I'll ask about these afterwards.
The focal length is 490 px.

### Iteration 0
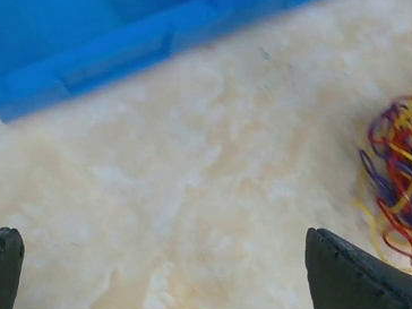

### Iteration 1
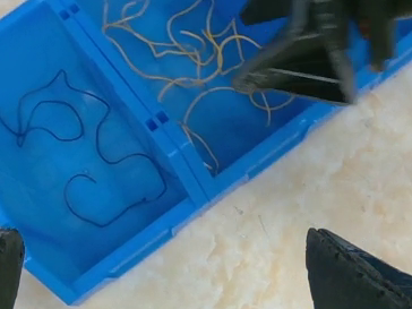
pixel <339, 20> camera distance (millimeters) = 245
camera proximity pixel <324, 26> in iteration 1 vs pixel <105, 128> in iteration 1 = pixel <324, 26> in iteration 1
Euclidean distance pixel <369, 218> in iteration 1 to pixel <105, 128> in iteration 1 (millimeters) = 276
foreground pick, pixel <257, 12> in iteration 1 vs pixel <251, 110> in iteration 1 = pixel <257, 12> in iteration 1
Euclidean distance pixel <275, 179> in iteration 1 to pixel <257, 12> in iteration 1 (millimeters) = 190
